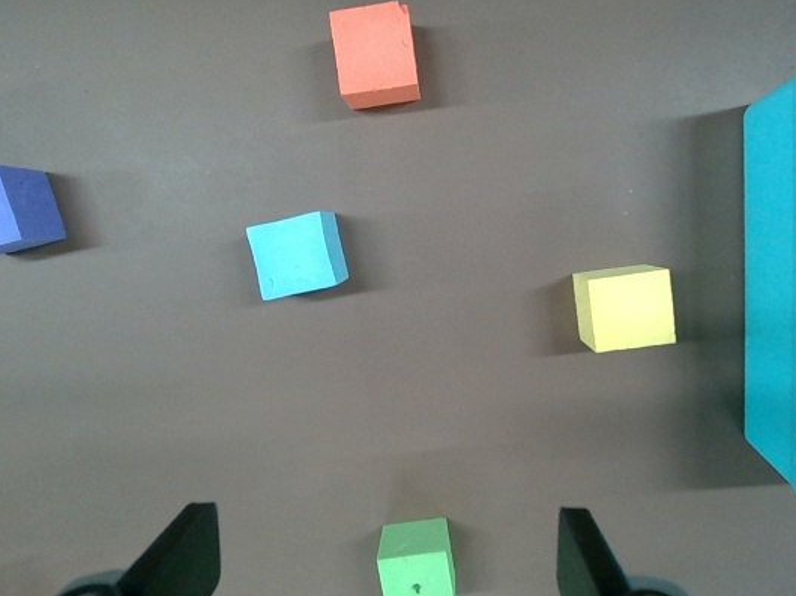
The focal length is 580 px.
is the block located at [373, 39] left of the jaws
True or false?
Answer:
true
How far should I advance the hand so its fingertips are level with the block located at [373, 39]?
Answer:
around 30.3 centimetres
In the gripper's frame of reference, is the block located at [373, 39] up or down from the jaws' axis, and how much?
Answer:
up: 23.0 centimetres
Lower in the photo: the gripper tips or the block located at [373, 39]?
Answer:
the gripper tips
